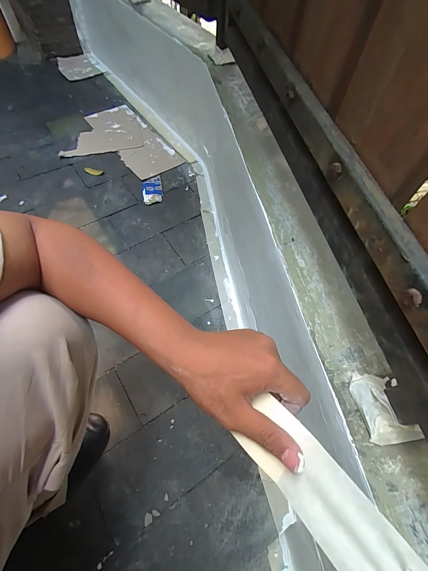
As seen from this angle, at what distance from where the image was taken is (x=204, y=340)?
263mm

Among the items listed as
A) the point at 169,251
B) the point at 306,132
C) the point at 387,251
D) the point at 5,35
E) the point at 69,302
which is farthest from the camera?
the point at 5,35

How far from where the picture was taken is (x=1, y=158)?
90.9 cm

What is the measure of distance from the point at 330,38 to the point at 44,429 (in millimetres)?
553

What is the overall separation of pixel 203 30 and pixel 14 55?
86.4 centimetres

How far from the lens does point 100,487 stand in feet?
1.73

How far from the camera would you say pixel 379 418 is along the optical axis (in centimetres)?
30.8

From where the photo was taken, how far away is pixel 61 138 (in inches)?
37.92

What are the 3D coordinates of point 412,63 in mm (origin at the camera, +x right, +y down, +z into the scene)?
(171, -191, 233)

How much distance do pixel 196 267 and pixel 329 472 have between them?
0.64 metres

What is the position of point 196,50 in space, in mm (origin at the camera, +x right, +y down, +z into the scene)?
(-53, -723, 835)

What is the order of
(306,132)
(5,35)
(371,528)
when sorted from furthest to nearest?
(5,35)
(306,132)
(371,528)

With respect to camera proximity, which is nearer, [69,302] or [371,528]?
[371,528]

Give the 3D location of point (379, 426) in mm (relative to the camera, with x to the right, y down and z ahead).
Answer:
(186, 159, 306)

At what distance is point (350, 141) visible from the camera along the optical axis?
1.049ft

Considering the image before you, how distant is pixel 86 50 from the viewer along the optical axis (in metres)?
1.22

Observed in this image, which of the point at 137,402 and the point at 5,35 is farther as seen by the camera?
the point at 5,35

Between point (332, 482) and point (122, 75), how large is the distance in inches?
60.47

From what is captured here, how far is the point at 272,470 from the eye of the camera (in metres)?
0.22

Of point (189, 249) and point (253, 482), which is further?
point (189, 249)

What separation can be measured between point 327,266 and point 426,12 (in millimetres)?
290

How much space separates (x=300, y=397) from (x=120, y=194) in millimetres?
866

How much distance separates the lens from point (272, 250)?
0.47m
